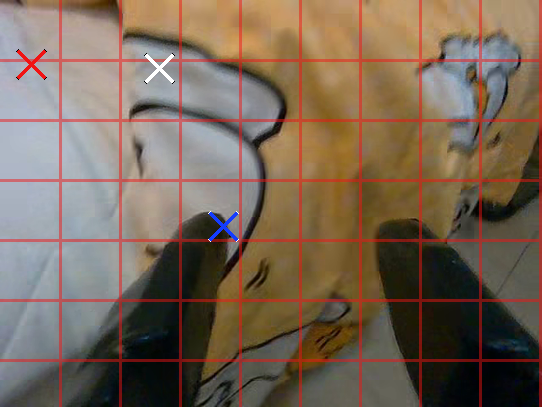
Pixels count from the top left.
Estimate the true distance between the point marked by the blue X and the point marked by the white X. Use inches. 5.9 in
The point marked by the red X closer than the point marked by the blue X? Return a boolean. false
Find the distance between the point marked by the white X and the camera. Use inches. 8.4 in
